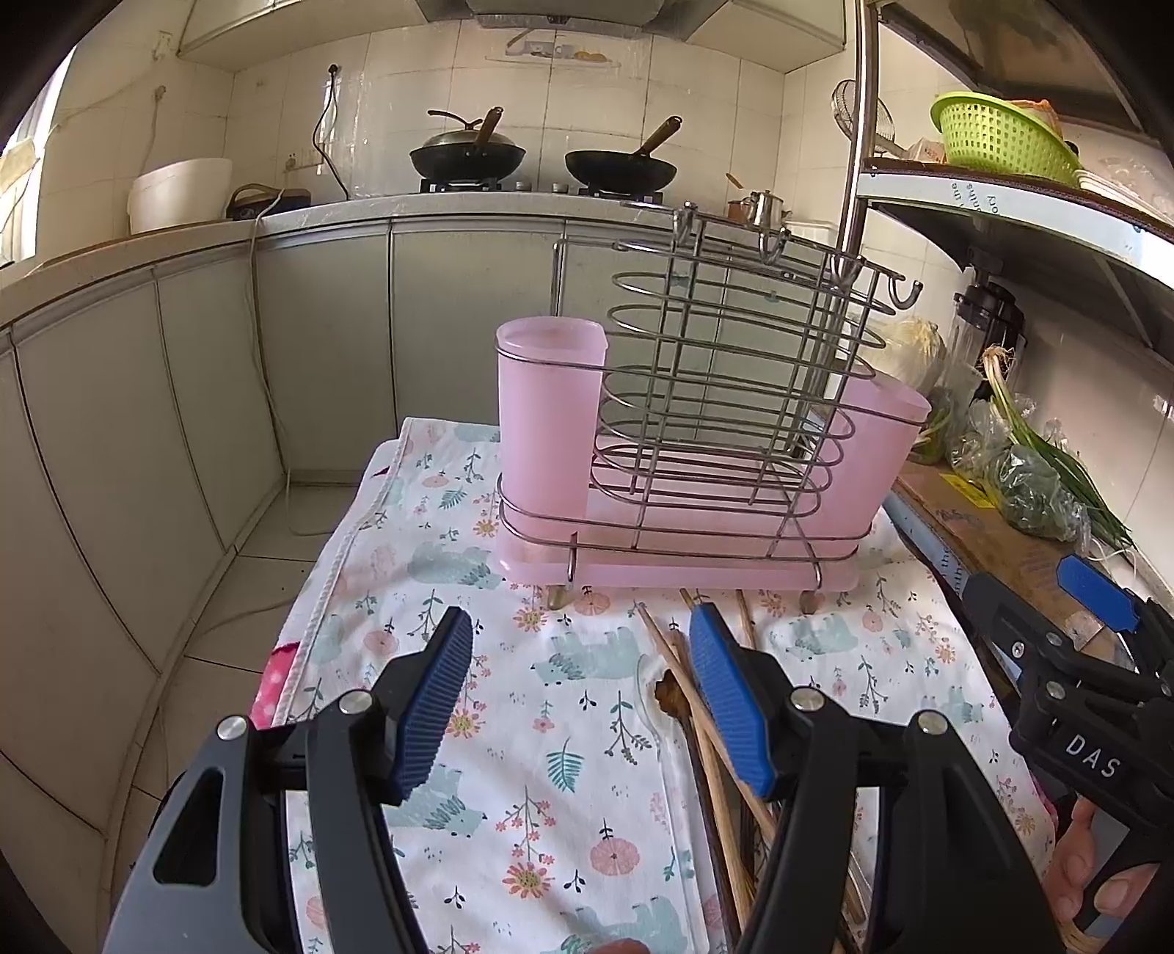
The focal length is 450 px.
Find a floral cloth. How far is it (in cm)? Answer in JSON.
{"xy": [552, 829], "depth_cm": 16.8}
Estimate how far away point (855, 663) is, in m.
0.254
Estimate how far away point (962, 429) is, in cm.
46.5
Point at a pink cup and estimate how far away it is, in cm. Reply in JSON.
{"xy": [548, 405], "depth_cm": 22.6}
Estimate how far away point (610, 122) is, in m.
1.103
